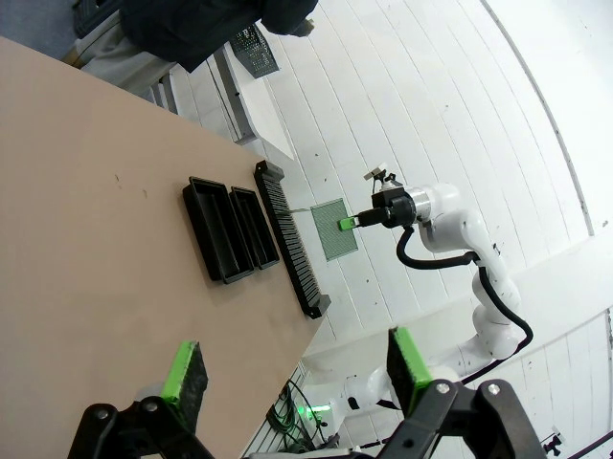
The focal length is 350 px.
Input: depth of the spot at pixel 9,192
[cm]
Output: approx. 23.5 centimetres
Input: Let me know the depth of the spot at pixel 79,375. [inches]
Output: approx. 9.9 inches
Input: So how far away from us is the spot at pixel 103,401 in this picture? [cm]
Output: approx. 26.5 centimetres
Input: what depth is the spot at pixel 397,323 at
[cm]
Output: approx. 206.5 centimetres
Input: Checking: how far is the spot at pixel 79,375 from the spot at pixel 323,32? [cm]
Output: approx. 247.5 centimetres
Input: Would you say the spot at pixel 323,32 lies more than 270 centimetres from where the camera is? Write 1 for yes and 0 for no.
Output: 0
